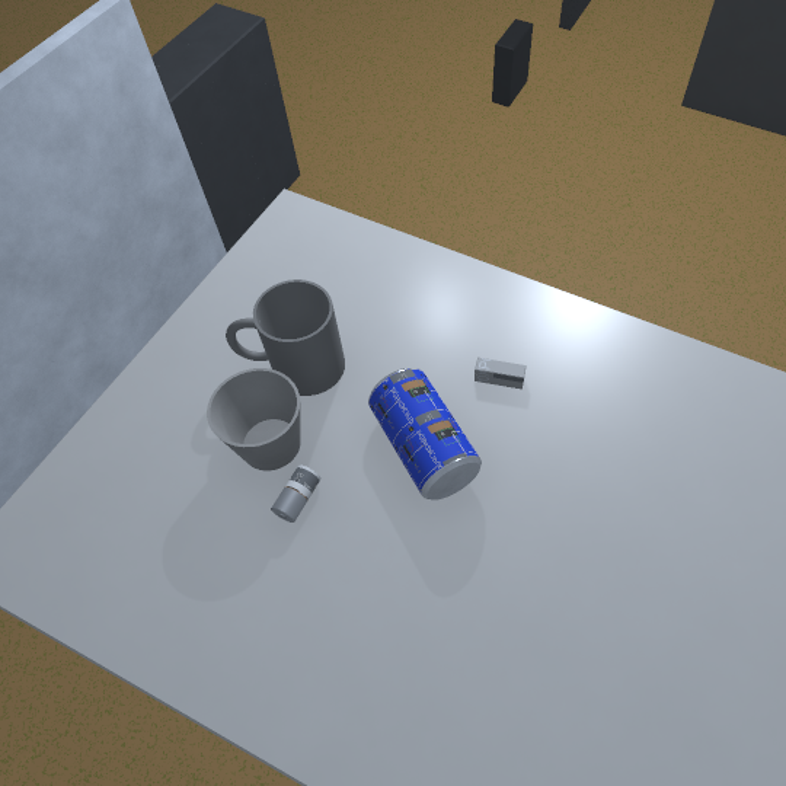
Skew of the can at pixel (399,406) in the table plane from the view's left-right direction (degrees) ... 63
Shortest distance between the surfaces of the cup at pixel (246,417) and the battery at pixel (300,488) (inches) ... 0.6
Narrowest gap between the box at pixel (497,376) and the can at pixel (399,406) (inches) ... 2.1
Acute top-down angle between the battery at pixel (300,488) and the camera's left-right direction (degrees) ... 63
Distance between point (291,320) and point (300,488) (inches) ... 7.6
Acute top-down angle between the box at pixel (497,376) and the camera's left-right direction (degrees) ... 14
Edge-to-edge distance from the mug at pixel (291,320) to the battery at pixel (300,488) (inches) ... 3.6
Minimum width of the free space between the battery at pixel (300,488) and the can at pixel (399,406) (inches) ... 3.0
